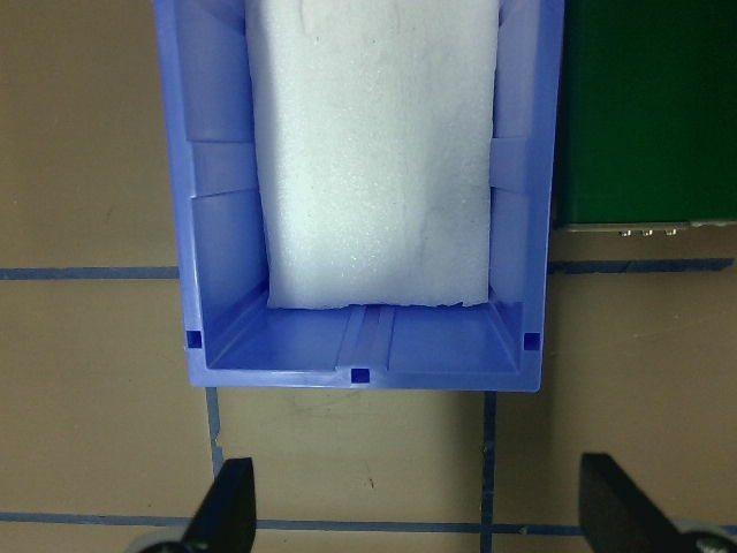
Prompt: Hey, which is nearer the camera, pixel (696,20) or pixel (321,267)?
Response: Pixel (696,20)

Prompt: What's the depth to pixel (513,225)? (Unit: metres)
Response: 0.314 metres

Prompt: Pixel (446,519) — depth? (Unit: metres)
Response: 0.477 metres

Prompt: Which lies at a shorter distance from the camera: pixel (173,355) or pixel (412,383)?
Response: Pixel (412,383)

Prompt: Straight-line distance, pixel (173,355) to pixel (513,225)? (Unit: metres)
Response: 0.307 metres

